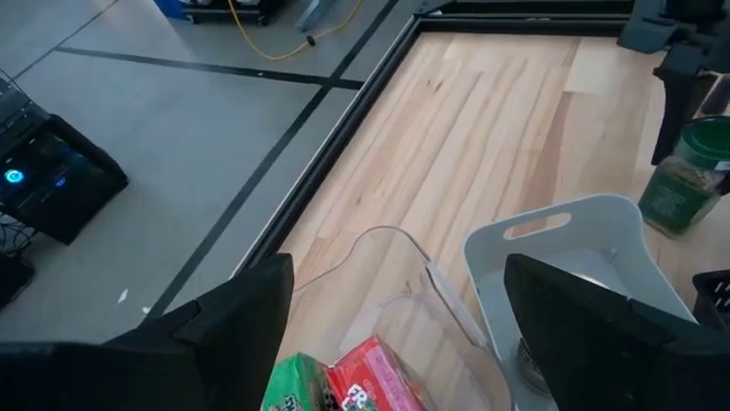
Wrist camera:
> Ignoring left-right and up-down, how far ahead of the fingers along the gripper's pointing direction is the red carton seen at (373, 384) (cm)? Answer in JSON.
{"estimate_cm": 7.3}
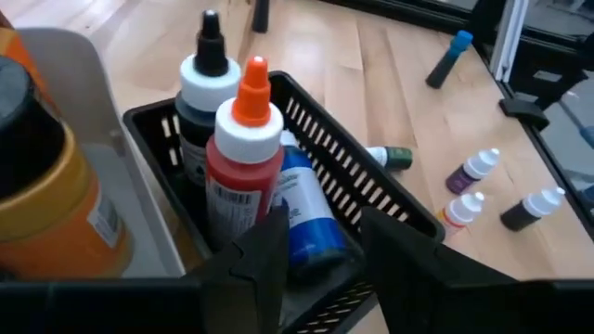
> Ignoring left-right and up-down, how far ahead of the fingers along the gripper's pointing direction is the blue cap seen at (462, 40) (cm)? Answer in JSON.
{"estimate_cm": 24.6}
